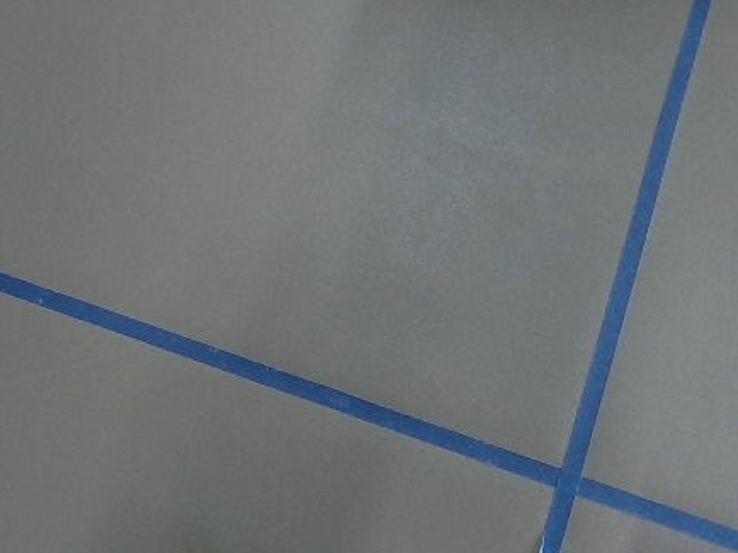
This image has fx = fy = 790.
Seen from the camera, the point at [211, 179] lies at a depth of 17 in.
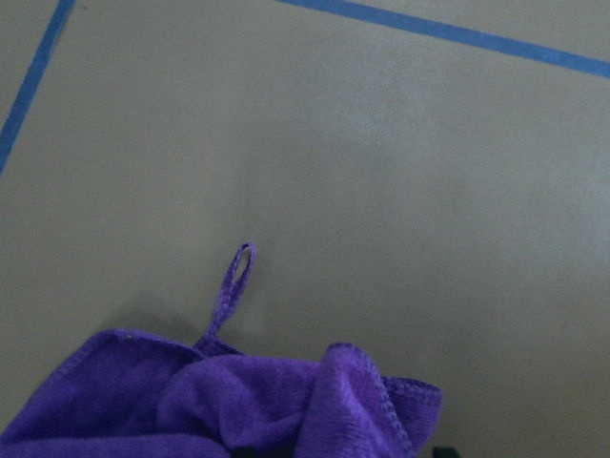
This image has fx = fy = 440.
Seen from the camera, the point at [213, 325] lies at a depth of 9 in.
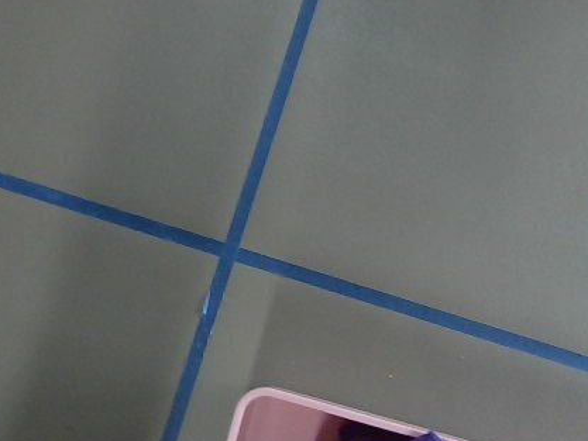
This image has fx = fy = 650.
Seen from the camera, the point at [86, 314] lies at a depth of 17 in.
